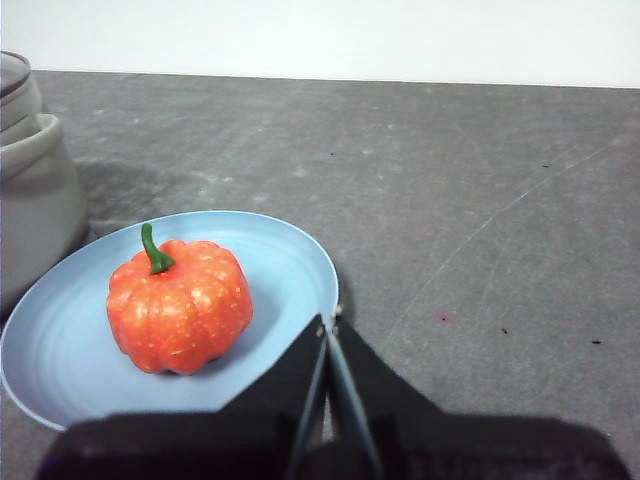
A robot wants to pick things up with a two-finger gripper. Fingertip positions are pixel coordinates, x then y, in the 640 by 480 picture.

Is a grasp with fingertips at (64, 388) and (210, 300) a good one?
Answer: No

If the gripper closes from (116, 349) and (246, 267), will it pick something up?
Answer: Yes

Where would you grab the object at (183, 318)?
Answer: [[92, 317], [253, 267]]

